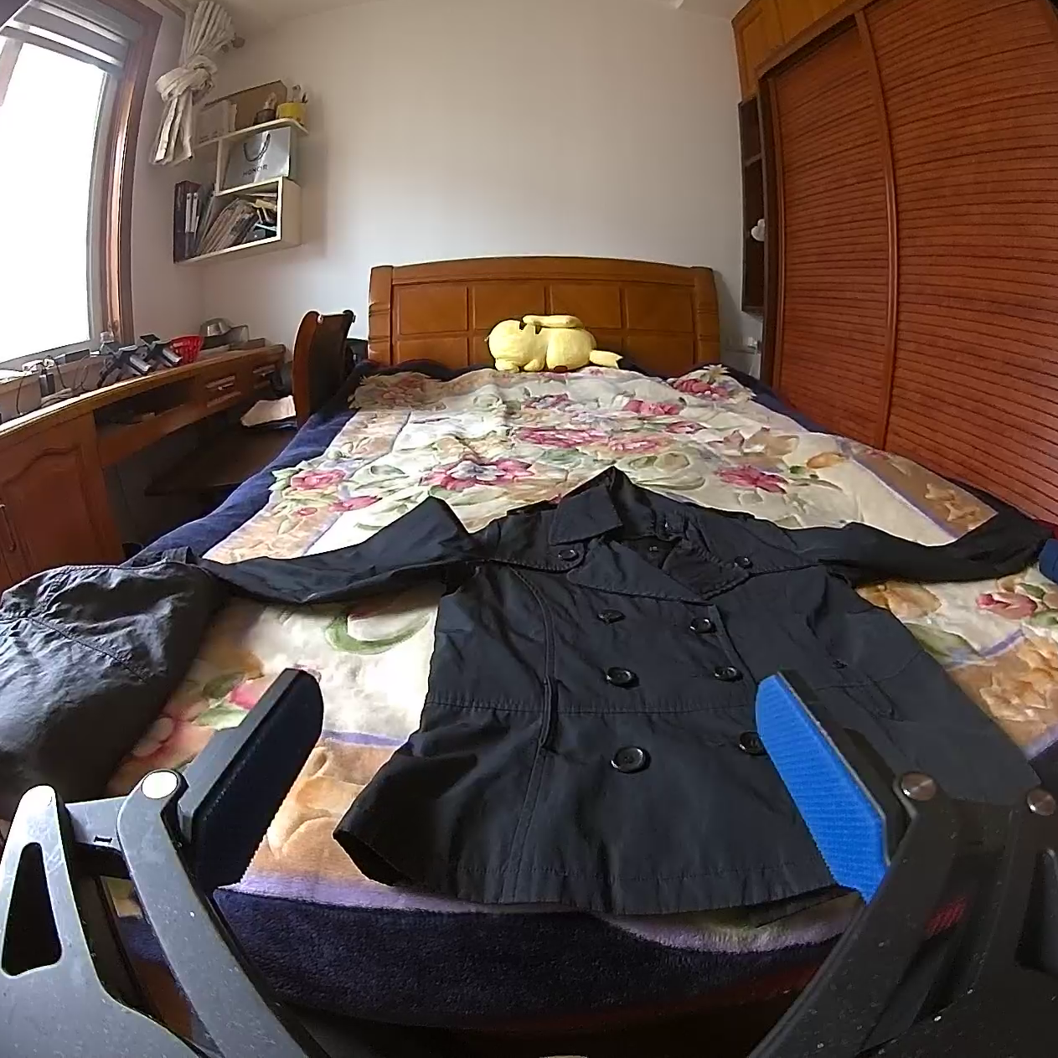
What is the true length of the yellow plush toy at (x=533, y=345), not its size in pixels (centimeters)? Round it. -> 38
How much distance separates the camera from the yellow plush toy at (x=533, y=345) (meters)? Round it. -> 1.74
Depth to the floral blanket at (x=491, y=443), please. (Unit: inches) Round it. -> 44
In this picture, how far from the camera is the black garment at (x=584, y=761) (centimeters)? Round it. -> 32
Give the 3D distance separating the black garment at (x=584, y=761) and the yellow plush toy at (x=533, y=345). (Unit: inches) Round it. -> 64
